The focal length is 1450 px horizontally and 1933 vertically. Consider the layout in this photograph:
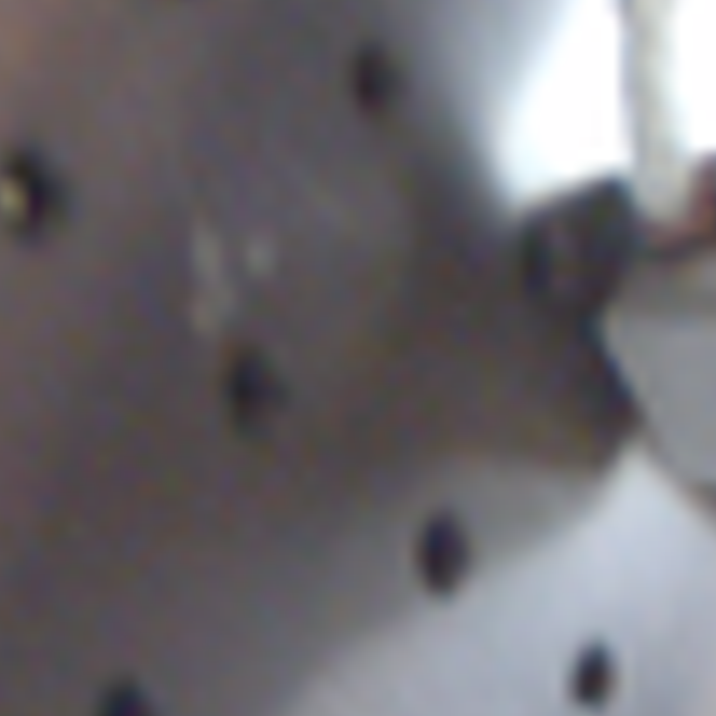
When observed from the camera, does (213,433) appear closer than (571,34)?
Yes

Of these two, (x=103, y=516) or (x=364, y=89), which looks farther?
(x=364, y=89)

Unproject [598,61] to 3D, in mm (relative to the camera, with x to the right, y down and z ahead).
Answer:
(25, -23, 148)

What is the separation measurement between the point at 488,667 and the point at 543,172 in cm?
3.8

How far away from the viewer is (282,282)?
0.418 ft

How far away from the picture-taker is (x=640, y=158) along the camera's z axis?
13.6cm

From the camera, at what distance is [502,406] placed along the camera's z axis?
0.469ft

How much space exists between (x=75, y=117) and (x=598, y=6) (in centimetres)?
5.9

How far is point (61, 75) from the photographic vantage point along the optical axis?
0.114 metres

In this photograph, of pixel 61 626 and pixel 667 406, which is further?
pixel 667 406

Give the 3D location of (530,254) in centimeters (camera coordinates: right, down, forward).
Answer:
(1.8, -0.8, 15.1)

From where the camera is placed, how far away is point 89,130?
11.6 centimetres

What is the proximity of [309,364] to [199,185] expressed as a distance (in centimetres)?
1.6

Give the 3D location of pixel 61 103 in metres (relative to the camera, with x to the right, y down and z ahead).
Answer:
(-0.024, -0.015, 0.114)

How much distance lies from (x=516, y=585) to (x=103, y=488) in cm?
4.7

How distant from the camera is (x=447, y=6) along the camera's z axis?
0.448ft

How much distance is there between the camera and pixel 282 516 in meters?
0.129

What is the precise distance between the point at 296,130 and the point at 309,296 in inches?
0.44

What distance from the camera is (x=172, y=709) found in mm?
123

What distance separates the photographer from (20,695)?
4.52 inches

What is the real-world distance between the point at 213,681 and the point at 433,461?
0.090 ft
